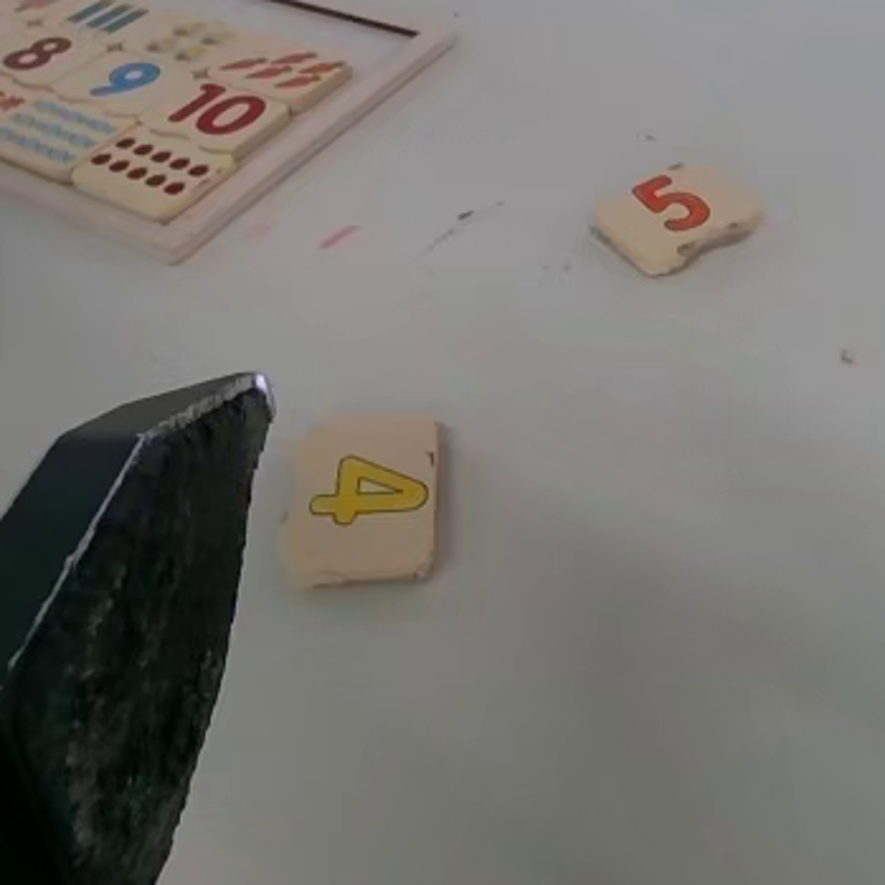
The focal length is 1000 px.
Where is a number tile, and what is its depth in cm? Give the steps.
Location: (358, 526)
Endpoints: (295, 503), (437, 503)
Span in the image = 437 − 295 = 142 px
Real span ≈ 2.5 cm
Distance from the camera = focal length × real span ÷ span in the image = 1000 × 2.5 ÷ 142 = 17.6 cm
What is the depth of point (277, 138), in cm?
27.1
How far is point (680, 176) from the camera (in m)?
0.25
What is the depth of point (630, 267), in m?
0.23
